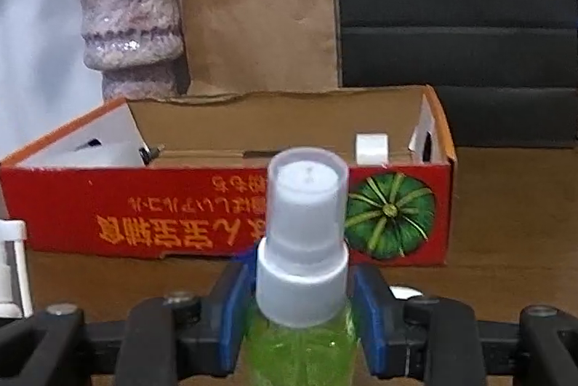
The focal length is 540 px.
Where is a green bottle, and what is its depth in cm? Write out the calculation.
Pixel: (302, 335)
Endpoints: (256, 284), (346, 286)
Span in pixels = √((346 − 256)² + (286 − 284)²) = 90 px
True span ≈ 2.0 cm
Distance from the camera = focal length × true span / span in pixels = 540 × 2.0 / 90 = 12.0 cm
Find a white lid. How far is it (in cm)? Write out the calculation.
Pixel: (302, 256)
Endpoints: (299, 327), (307, 148)
Span in pixels = √((307 − 299)² + (327 − 148)²) = 179 px
True span ≈ 4.1 cm
Distance from the camera = focal length × true span / span in pixels = 540 × 4.1 / 179 = 12.4 cm
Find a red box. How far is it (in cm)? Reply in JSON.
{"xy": [137, 178], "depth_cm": 34.5}
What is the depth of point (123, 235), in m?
0.365
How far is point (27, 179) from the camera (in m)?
0.363
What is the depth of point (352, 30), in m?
0.569
